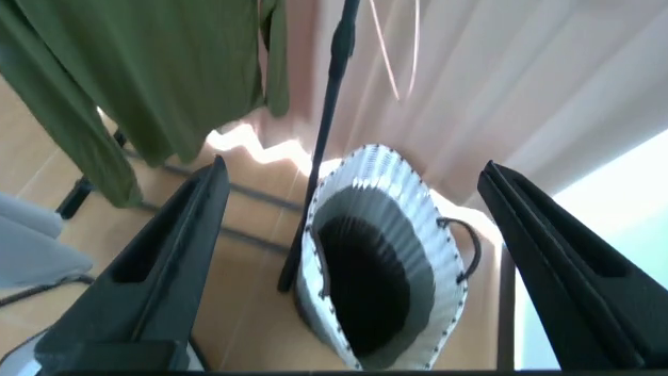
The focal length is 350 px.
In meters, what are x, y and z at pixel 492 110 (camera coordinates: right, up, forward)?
(0.442, 0.216, 0.962)

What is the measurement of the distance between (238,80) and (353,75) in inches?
14.45

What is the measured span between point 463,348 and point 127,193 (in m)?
1.06

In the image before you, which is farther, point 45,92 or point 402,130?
point 402,130

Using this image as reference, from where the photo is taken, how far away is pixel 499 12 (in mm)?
746

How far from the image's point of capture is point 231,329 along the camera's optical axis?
99.6cm

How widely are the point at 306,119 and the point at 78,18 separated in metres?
0.78

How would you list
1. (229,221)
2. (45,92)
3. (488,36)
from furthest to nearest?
1. (229,221)
2. (488,36)
3. (45,92)

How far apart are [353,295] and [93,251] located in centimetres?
80.9

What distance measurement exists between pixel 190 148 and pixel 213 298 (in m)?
0.48

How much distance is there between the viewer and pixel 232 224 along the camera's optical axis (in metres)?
1.12

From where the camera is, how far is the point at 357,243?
1113mm

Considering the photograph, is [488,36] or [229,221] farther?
[229,221]

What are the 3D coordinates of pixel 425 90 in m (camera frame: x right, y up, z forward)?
(0.259, 0.277, 0.980)

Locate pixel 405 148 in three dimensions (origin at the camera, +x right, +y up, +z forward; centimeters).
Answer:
(24.9, 13.7, 121.2)

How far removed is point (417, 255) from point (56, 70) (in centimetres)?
83.2

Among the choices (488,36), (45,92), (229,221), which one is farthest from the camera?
(229,221)

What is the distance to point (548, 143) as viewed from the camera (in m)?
0.95

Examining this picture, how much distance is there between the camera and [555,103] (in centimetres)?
86.0

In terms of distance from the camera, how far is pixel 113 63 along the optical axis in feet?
1.88

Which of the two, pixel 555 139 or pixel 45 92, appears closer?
pixel 45 92

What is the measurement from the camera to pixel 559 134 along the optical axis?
3.003 ft

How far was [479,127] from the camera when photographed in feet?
3.35
